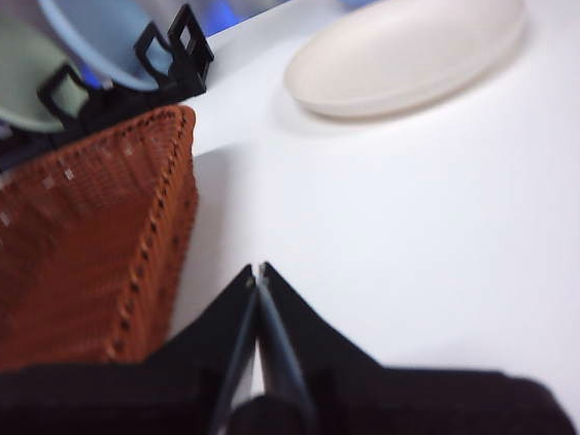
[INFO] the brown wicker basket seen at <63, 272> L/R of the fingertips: left
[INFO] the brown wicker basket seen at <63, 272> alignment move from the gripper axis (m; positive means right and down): -0.15, 0.12
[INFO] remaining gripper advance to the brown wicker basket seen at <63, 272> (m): 0.20
